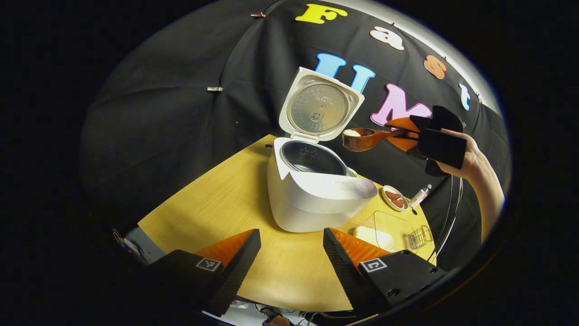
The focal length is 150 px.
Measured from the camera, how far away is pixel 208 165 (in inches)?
36.66

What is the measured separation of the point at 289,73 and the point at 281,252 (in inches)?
35.70

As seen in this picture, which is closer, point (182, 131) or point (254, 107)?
point (182, 131)

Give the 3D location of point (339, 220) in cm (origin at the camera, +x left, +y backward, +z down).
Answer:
(-12.4, -32.3, 15.3)

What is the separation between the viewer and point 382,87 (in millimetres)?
568

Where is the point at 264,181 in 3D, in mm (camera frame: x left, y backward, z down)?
(87, -485, 59)

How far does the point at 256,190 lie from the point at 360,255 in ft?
1.267

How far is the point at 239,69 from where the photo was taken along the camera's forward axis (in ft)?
2.092

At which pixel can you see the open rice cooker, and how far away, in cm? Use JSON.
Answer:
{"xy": [312, 189], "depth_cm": 24.1}

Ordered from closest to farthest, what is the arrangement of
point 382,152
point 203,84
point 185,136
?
point 203,84 < point 185,136 < point 382,152

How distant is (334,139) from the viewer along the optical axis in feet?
2.600

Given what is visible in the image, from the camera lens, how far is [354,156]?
81.1cm

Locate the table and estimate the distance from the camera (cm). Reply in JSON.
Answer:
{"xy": [217, 203], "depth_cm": 33.9}

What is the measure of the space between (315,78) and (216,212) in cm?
49.1

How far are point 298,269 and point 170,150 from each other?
83.5 cm

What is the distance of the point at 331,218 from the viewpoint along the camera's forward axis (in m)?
0.303

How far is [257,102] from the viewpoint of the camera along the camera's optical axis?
765 mm

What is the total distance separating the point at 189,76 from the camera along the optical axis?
446mm

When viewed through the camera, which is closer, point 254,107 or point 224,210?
point 224,210
